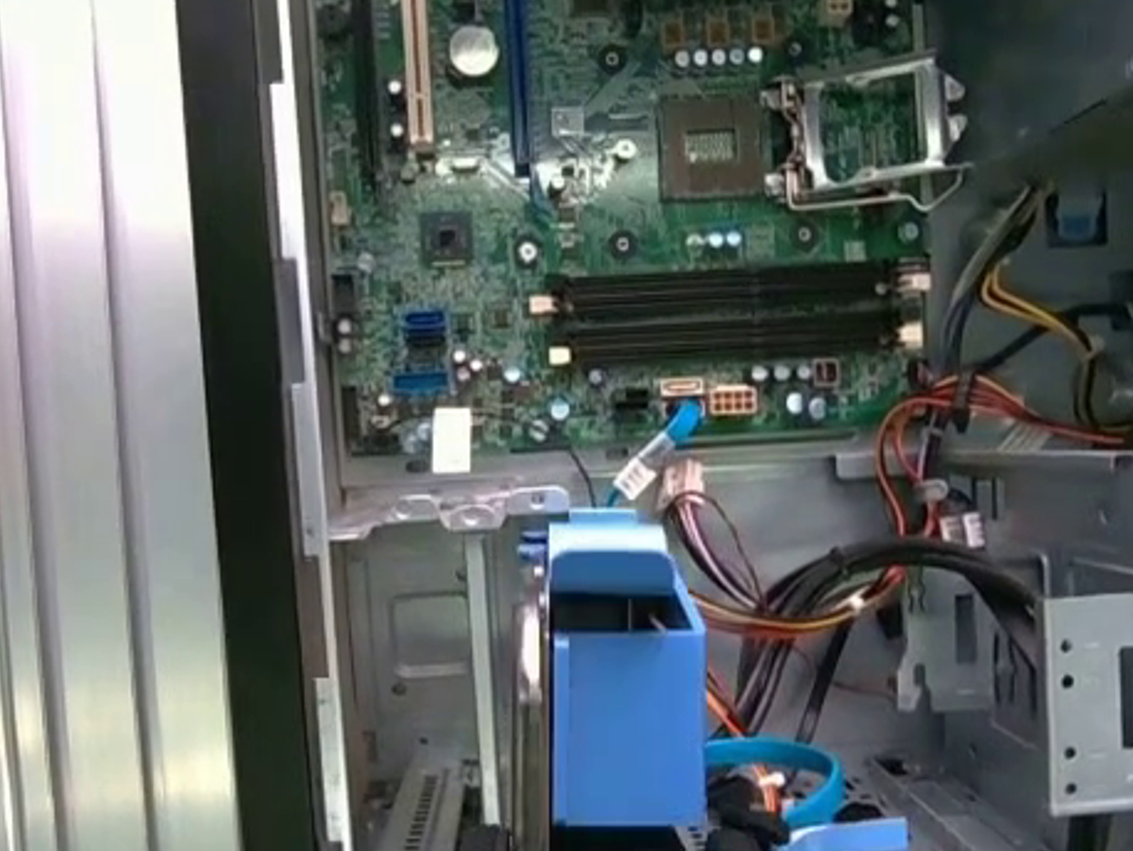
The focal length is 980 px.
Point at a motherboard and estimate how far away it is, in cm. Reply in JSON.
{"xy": [629, 115], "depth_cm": 40.3}
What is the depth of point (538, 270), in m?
0.405
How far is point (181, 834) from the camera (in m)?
0.433
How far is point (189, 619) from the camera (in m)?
0.427
